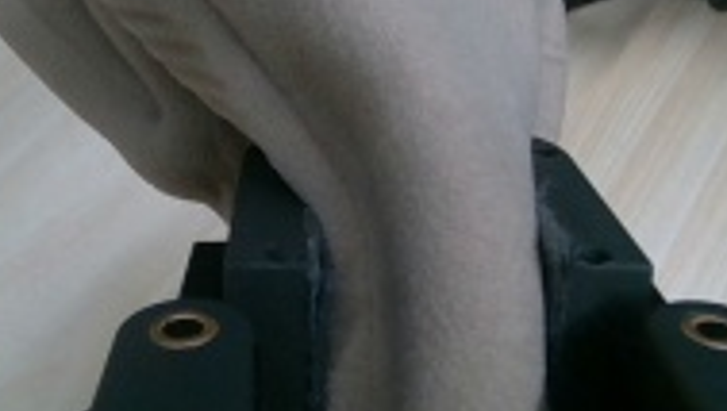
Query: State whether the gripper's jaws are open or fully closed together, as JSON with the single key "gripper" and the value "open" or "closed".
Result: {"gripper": "open"}
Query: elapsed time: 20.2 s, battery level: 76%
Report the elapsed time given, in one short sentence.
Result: The elapsed time is 20.2 s.
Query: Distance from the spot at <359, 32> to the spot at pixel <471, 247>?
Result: ~2cm
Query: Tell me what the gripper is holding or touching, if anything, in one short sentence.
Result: The gripper has a piece of soft beige fabric between its jaws.
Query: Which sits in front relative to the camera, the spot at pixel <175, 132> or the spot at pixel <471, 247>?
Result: the spot at pixel <471, 247>
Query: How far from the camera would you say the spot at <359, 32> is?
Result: ~8cm
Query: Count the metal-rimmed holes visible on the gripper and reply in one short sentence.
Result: There are two metal-rimmed holes visible.
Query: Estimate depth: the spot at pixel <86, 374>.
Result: ~24cm
